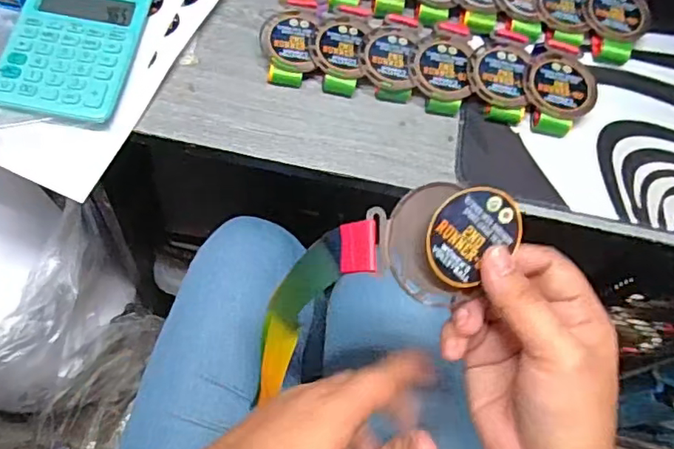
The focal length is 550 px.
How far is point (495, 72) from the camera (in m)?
0.46
